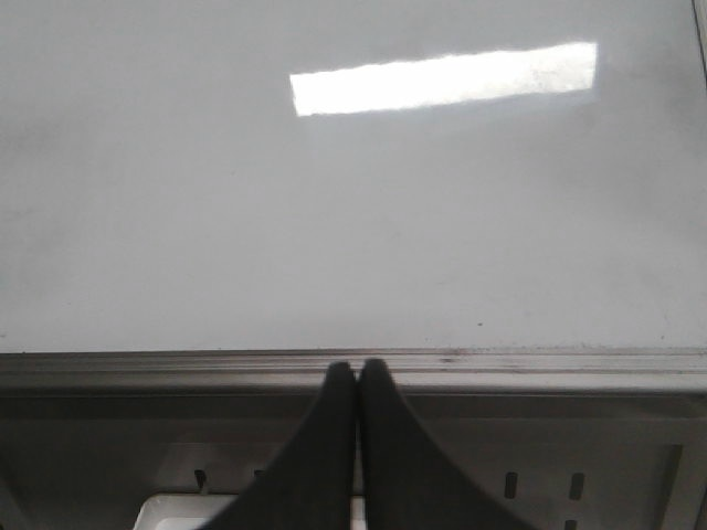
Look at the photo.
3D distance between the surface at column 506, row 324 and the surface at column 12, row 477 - 0.343 m
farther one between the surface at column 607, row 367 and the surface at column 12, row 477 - the surface at column 12, row 477
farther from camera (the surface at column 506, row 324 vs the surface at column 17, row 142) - the surface at column 17, row 142
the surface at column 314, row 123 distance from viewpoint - 0.283 m
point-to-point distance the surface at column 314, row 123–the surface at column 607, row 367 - 0.183 m
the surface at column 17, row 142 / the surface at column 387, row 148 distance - 0.204 m
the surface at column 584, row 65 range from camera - 0.273 m
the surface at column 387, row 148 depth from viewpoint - 0.276 m
